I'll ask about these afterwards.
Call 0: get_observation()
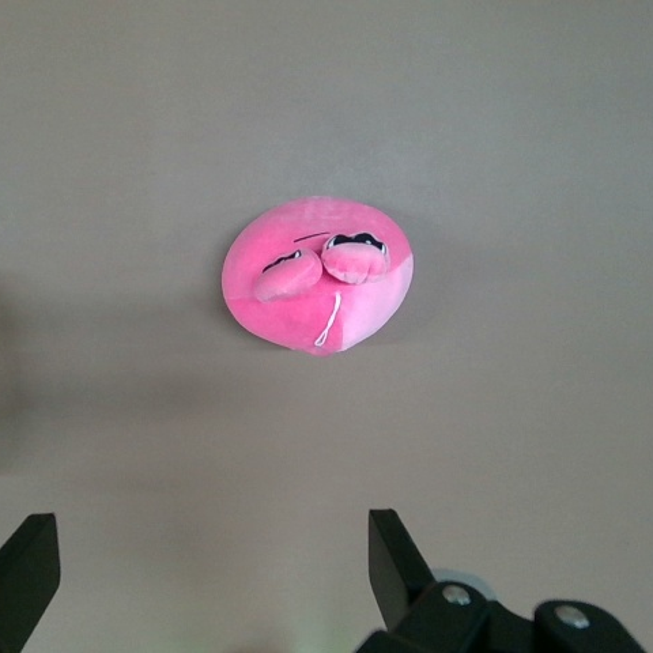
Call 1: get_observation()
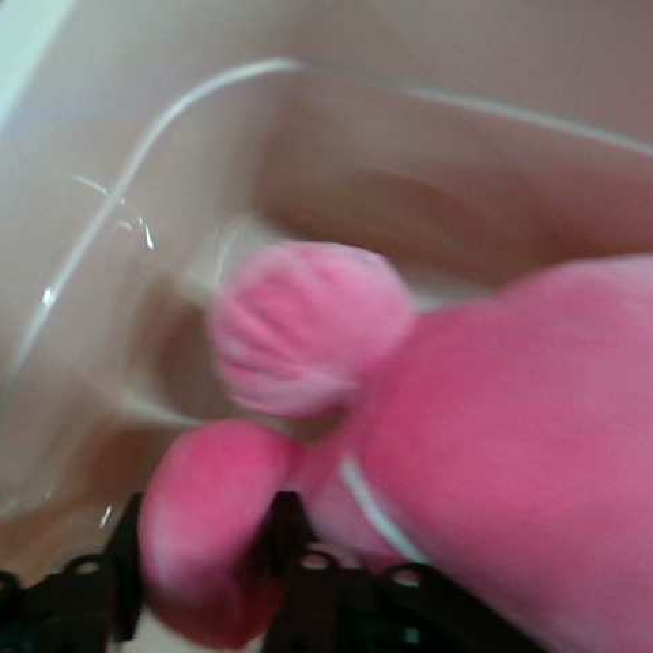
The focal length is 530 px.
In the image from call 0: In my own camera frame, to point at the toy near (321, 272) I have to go up.
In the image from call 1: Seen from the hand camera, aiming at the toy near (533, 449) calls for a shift up.
